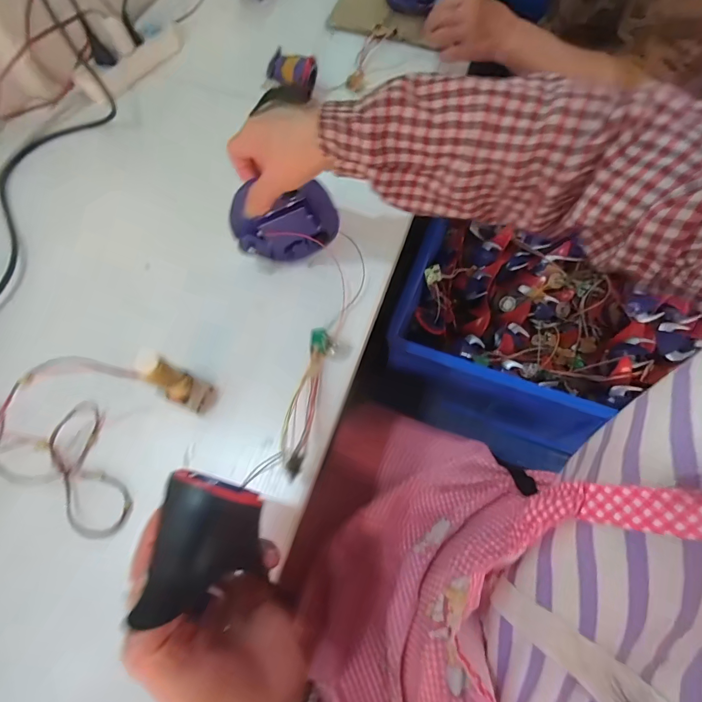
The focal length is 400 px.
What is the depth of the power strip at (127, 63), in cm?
58.8
